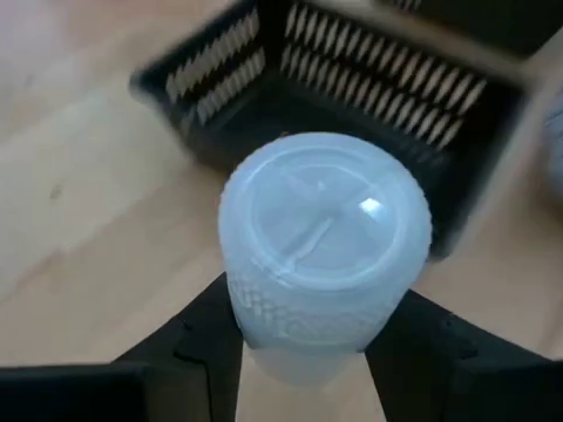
**How far off is pixel (157, 149) from whoever took this picture?**
Approx. 22.7 cm.

**Need depth of the whitish bottle at pixel (321, 253) from the camera.**
Approx. 6.1 cm.

**Give an estimate of the distance between pixel (358, 106) and pixel (481, 50).**
Approx. 11.7 cm.

**What's the camera's distance to pixel (432, 130)?**
Approx. 21.8 cm.

**I want to know how far pixel (256, 199) is from the camera.**
Approx. 6.3 cm.

**what is distance of pixel (441, 240) to the camera**
Approx. 13.8 cm.

**In this picture, how far from the camera is pixel (358, 106)?**
Approx. 23.6 cm.

**please estimate depth for pixel (114, 236)**
Approx. 19.7 cm.

